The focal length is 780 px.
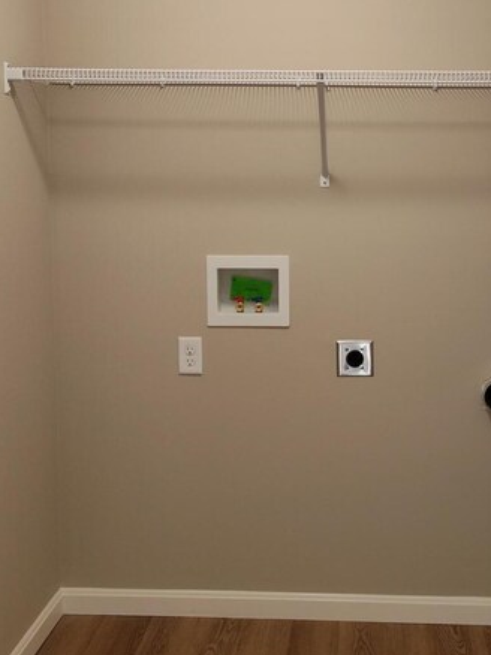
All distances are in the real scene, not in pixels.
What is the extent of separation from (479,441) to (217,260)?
1061mm

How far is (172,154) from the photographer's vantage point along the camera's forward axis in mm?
2538

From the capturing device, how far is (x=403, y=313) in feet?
8.31

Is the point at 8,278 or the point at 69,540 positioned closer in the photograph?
the point at 8,278

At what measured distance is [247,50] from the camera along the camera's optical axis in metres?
2.45

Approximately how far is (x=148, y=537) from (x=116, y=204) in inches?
45.3

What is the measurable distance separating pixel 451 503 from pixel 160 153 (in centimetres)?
152

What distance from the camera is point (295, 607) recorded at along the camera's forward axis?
276 centimetres

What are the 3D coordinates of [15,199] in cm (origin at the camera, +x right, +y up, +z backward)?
(-67, 38, -237)

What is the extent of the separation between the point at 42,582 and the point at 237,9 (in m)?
1.97

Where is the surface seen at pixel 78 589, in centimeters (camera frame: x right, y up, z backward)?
(-57, -91, -286)

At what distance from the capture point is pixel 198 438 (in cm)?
271

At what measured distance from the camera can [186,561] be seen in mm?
2799

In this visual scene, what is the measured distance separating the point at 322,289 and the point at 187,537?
3.23ft

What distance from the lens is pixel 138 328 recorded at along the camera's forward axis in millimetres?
2664

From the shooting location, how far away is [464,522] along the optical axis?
8.63ft

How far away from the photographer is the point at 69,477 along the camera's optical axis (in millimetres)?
2795

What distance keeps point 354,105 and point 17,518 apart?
1640mm

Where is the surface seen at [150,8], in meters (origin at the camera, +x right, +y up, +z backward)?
(-0.30, 1.02, -2.46)

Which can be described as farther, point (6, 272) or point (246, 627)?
point (246, 627)
